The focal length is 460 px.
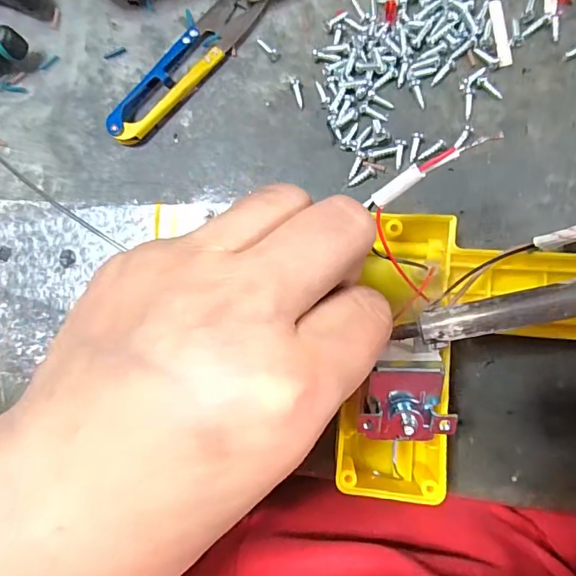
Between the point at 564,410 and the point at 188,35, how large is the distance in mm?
250

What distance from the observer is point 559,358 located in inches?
8.17

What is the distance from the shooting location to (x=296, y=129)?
8.77 inches

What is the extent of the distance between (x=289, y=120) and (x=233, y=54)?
4.5cm

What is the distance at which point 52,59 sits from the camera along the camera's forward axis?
23.5cm

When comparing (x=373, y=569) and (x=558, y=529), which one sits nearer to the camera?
(x=373, y=569)

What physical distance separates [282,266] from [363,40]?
0.17 m

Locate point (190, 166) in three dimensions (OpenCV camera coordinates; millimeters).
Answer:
(-49, -62, 227)

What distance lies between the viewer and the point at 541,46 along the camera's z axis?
21.4cm

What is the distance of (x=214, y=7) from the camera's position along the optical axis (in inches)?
9.01

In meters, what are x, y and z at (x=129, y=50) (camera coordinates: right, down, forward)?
(-0.083, -0.124, 0.233)

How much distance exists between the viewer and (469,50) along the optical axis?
0.21m

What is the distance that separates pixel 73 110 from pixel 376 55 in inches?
6.16

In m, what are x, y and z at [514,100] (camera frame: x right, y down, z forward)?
(0.105, -0.087, 0.215)

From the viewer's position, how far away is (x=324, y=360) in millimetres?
99

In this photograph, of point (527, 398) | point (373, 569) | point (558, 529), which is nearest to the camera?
point (527, 398)

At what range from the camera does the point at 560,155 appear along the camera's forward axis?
21.1 centimetres

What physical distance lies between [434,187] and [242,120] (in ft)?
0.32

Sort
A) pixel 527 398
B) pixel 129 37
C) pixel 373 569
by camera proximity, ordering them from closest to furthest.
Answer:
pixel 527 398 < pixel 129 37 < pixel 373 569

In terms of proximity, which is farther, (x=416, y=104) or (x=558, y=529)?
(x=558, y=529)

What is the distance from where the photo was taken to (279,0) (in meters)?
0.23

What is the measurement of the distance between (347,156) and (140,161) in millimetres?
105

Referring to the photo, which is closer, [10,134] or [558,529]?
[10,134]
